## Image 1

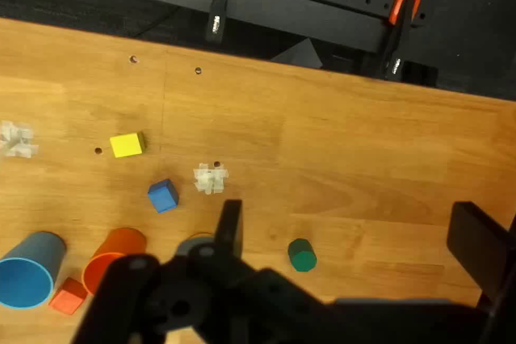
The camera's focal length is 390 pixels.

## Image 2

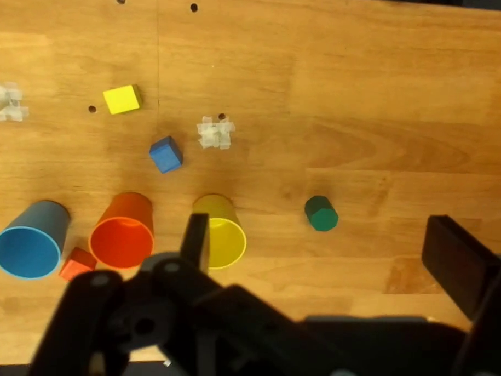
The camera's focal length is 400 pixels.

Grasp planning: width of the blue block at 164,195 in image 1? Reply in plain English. roughly 37mm
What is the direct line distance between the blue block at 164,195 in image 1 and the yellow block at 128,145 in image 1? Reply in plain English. About 82mm.
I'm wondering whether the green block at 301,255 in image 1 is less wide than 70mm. yes
